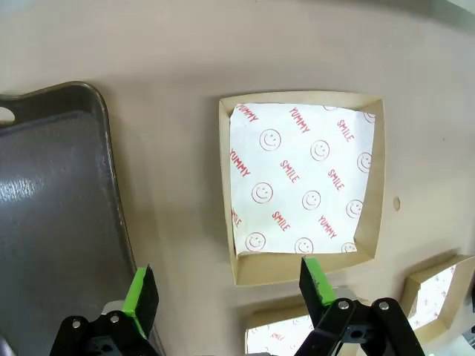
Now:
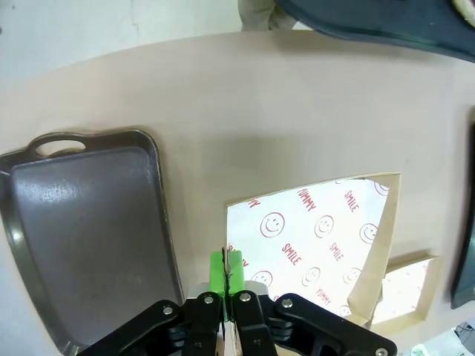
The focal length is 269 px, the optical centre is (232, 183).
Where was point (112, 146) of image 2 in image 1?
[48, 112]
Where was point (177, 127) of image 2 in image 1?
[141, 81]
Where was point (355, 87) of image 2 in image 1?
[386, 40]
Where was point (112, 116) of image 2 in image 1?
[51, 70]
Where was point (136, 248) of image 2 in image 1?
[86, 263]
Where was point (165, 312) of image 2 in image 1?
on the gripper
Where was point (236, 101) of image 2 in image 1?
[229, 42]
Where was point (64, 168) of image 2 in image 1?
out of view
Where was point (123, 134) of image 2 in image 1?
[61, 92]
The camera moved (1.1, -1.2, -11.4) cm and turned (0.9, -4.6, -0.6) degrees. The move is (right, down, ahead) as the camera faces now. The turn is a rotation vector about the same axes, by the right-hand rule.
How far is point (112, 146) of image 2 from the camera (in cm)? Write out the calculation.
Match in image 1: (48, 112)
Lens distortion: too large to triangulate
Estimated depth: about 31.1 cm
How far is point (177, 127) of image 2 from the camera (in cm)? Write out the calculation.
Match in image 1: (141, 81)
Lens distortion: too large to triangulate
Estimated depth: about 31.6 cm
